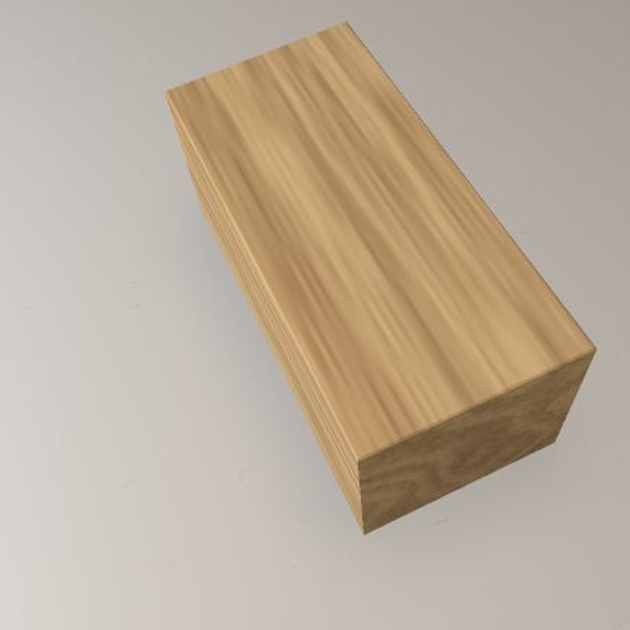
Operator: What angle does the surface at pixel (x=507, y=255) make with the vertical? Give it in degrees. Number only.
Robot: 90
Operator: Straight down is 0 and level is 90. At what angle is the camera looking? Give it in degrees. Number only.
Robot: 31
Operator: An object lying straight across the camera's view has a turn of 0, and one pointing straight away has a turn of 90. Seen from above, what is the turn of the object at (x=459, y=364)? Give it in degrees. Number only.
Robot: 65
